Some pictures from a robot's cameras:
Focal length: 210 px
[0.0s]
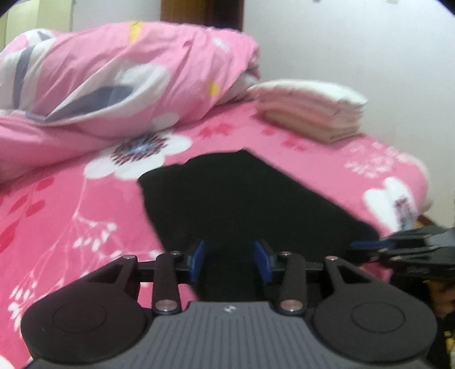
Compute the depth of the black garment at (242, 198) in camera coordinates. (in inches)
approximately 10.6 inches

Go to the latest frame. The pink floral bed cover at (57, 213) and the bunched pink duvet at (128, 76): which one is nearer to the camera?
the pink floral bed cover

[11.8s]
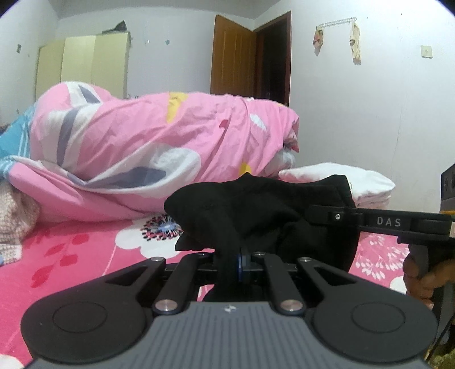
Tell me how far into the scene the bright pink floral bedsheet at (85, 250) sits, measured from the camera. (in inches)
approximately 15.4 inches

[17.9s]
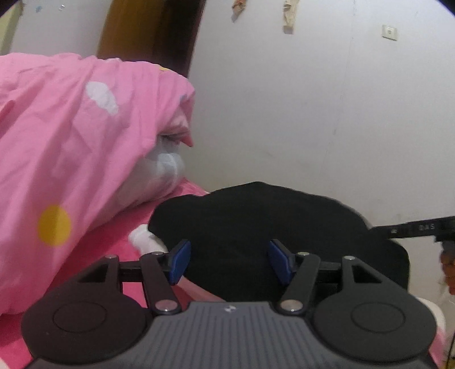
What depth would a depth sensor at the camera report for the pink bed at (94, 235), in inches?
approximately 12.3 inches

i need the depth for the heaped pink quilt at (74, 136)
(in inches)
approximately 8.7 inches

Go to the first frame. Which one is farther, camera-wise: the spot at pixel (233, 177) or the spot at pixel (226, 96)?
the spot at pixel (226, 96)

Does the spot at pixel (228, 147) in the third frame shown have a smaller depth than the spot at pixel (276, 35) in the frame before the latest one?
yes

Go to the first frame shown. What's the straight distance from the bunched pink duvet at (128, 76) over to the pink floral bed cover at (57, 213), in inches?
approximately 12.3 inches

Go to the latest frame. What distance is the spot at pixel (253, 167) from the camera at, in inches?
approximately 53.6 inches

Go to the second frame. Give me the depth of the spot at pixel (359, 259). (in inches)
approximately 15.4 inches

